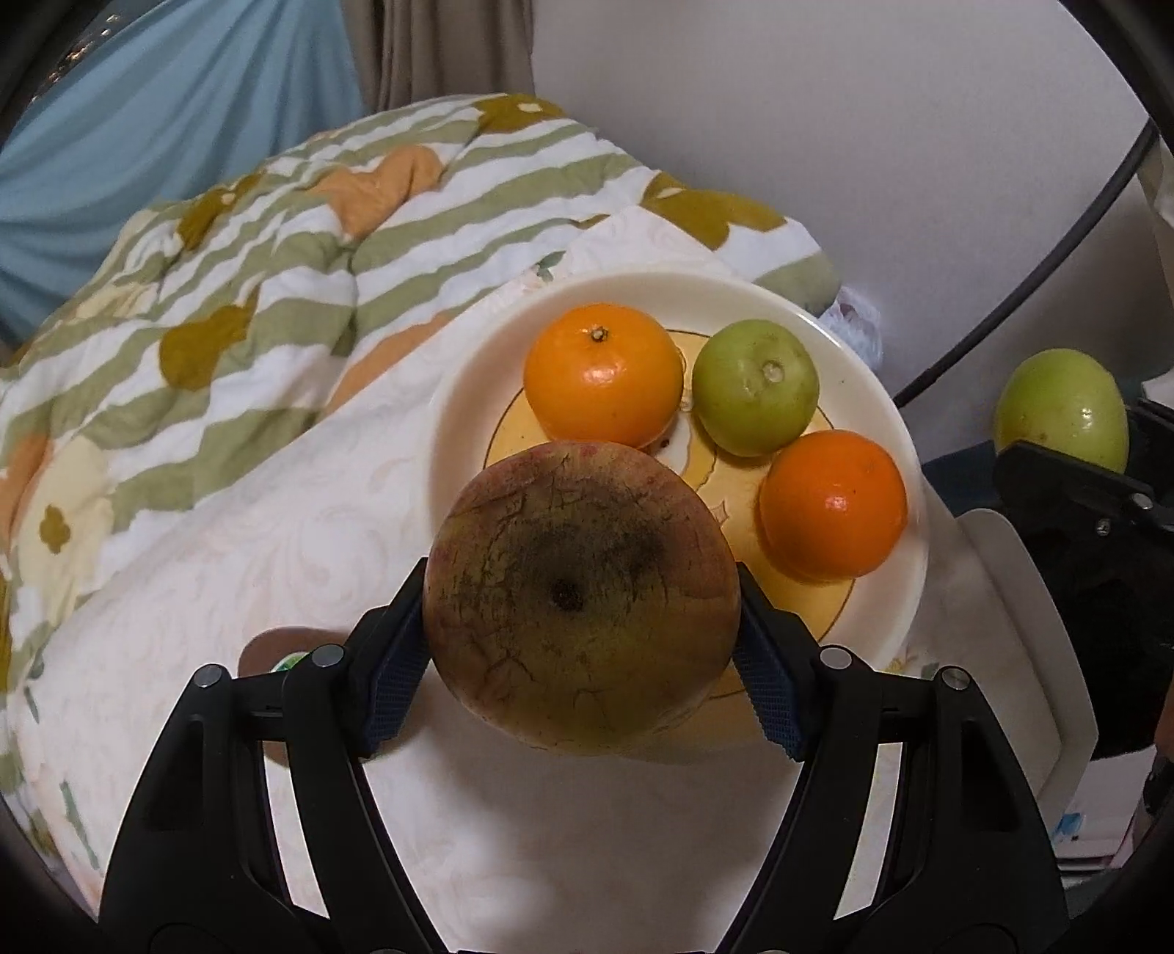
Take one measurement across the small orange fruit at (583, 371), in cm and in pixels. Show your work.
True size: about 5.7 cm
Opposite edges: (524, 366), (683, 381)
Apparent size = sqrt((683 - 524)^2 + (381 - 366)^2) = 160 px
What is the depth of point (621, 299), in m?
0.20
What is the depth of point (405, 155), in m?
0.58
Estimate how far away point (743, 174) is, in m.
0.65
